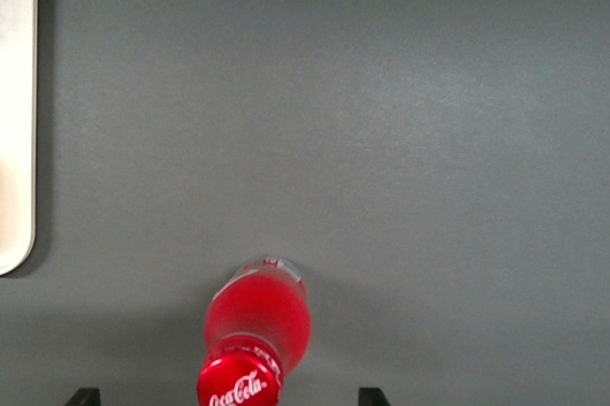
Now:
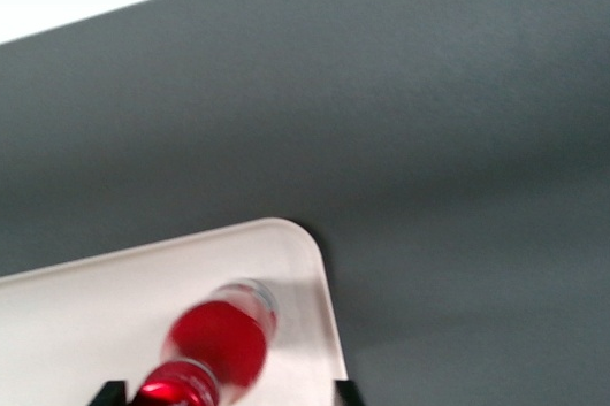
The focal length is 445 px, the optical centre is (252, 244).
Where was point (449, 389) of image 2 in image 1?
[130, 118]
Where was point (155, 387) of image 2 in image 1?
moved
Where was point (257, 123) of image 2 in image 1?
out of view
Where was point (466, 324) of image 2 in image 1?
[161, 58]
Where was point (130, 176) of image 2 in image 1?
out of view
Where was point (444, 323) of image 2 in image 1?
[141, 51]
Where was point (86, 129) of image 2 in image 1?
out of view
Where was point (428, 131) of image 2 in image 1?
out of view
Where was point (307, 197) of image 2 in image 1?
out of view
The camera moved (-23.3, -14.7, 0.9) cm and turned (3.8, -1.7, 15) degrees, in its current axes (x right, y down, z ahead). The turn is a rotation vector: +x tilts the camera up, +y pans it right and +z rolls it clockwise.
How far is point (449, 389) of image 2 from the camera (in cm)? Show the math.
Same point in image 1: (130, 118)
Lens distortion: small
Corrected for the turn = (130, 118) rotated by (-3.8, 1.7, -15) degrees = (122, 183)
Shift in x = 122 - 449 = -327 px
Pixels from centre = 122 - 252 = -130 px
Depth = (focal length × move right - pixels from centre × move ahead) / shift = (445 × (-23.3) - (-130) × 0.9) / (-327) = (-10368.5 - (-117)) / (-327) = -10251.5 / (-327) = 31.4 cm
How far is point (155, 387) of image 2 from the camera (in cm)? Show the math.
Same point in image 1: it moved, so can't triangulate
Estimated depth ≈ 13.9 cm
